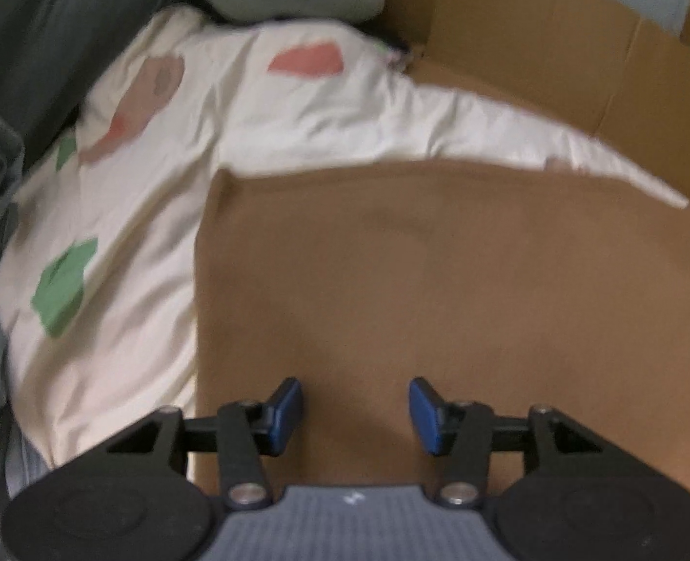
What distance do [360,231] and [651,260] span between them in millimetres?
240

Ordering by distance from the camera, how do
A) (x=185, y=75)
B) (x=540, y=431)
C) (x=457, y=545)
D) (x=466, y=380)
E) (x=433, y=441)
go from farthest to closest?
(x=185, y=75), (x=466, y=380), (x=433, y=441), (x=540, y=431), (x=457, y=545)

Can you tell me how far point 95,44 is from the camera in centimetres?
24.9

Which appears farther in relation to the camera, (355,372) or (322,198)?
(322,198)

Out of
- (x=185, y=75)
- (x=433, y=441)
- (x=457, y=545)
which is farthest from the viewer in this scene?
(x=185, y=75)

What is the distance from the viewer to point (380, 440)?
146mm

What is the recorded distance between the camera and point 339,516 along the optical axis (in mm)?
50

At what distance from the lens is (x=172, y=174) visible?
22.5 centimetres

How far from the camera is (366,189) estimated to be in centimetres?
23.4

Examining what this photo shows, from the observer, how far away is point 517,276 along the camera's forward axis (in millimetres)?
203

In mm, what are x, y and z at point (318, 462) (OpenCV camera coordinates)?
(-12, 78, 140)

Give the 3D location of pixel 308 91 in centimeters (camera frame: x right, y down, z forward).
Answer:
(-3.3, -16.7, 28.5)

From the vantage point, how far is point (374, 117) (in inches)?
11.84

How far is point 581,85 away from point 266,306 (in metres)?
0.509

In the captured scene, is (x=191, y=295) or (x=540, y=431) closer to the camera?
(x=540, y=431)

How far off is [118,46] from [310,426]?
0.422 meters

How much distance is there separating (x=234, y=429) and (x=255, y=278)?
0.115m

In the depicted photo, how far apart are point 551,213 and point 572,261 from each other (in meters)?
0.044

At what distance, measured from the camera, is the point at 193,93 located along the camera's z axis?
0.885 feet

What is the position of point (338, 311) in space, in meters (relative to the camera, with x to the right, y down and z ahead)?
(-0.003, 0.016, 0.185)

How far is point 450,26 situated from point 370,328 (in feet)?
1.646

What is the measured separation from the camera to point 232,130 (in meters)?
0.265

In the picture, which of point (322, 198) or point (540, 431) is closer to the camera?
point (540, 431)
